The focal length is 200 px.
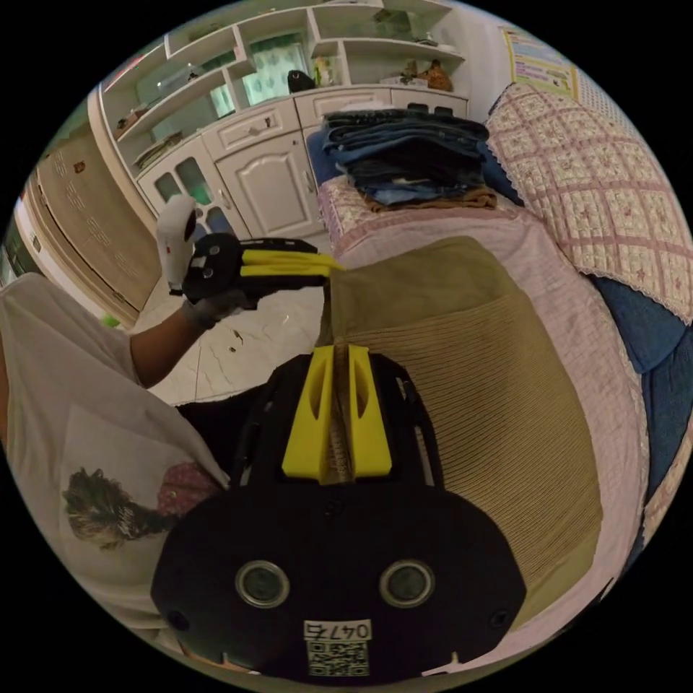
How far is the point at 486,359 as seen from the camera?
194mm

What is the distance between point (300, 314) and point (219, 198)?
816mm

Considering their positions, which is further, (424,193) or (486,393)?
(424,193)

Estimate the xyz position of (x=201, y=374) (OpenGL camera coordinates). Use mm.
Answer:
(-834, -134, -972)

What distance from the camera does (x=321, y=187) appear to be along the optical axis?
2.036 feet

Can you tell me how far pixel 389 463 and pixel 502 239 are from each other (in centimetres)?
50.6

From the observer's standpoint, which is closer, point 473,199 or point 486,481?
point 486,481

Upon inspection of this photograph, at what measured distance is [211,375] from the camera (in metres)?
0.96

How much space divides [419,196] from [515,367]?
467 mm

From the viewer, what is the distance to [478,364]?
19.3 cm

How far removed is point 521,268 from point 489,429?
340 mm

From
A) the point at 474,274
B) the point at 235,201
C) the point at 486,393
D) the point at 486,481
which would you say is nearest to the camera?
the point at 486,481

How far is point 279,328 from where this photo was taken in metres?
1.00

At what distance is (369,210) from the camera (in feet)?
1.47

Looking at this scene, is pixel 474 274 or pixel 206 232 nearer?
pixel 474 274

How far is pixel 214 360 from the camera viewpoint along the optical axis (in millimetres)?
990

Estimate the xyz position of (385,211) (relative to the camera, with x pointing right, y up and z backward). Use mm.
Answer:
(95, 343, -429)

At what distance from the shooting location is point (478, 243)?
293 mm

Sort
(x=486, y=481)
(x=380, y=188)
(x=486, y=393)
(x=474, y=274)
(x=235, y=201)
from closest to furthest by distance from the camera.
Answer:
(x=486, y=481), (x=486, y=393), (x=474, y=274), (x=380, y=188), (x=235, y=201)

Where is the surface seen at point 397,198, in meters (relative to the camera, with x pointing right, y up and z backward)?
(0.122, 0.372, -0.408)

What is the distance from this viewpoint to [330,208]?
0.54m

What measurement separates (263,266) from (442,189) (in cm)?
53.2

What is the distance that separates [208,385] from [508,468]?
1217mm
